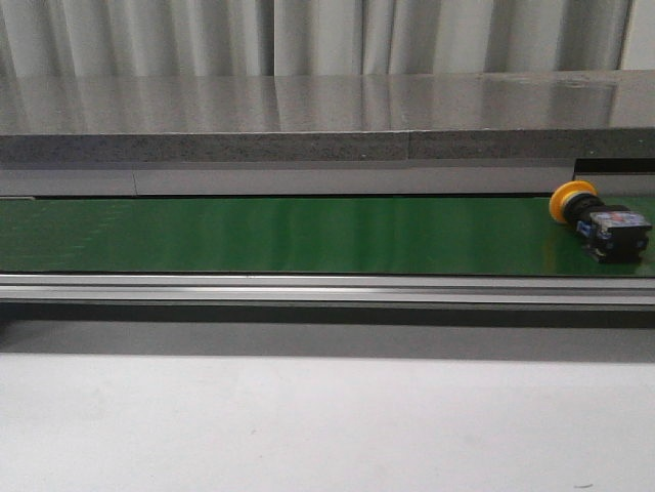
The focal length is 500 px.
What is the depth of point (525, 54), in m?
1.233
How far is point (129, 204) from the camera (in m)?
0.484
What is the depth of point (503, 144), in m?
0.641
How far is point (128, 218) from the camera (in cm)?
45.2
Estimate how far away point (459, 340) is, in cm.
39.4
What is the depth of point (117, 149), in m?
0.667
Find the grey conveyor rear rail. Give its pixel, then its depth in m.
(586, 176), 0.671 m
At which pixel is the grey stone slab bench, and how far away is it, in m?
(608, 112), 1.210 m
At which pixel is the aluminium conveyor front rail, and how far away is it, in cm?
(167, 289), 36.9 cm
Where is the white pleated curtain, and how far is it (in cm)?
(39, 38), 125.8 cm
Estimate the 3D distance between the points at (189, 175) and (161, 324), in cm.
31.9
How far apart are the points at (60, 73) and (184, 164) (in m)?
0.888
